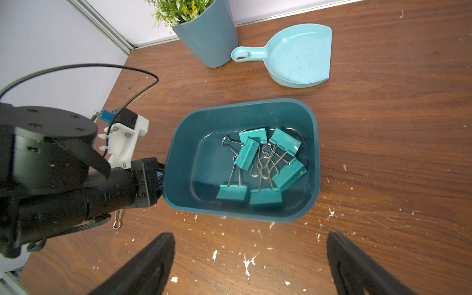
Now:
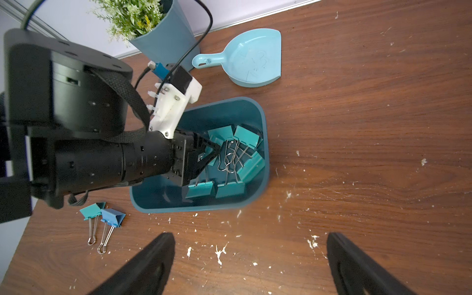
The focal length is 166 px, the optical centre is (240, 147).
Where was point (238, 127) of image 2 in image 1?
[277, 130]
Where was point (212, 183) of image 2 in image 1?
[245, 187]
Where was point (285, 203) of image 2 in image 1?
[326, 221]
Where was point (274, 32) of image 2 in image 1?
[324, 28]
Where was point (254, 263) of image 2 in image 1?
[287, 282]
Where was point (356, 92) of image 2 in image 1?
[422, 106]
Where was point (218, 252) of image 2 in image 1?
[246, 262]
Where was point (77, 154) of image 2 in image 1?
moved
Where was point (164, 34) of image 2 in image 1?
[206, 23]
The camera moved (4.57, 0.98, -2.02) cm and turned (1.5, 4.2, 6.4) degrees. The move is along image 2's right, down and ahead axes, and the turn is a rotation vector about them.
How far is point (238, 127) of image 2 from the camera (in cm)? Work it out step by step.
Match in image 1: (277, 130)
Lens distortion: small
Without the rotation = (277, 130) rotated by (-1.5, -4.2, -6.4) degrees = (263, 131)
Shift in x = 263 - 238 = 25 px
Pixels from centre = 263 - 240 = 23 px
Depth = (focal length × move right - pixels from centre × move ahead) / shift = (166 × 4.57 - 23 × (-2.02)) / 25 = (758.62 - (-46.46)) / 25 = 805.08 / 25 = 32.2 cm
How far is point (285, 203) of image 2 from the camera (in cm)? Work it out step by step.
Match in image 1: (326, 221)
Lens distortion: small, but non-square pixels can throw off triangulation
Depth ≈ 26.7 cm
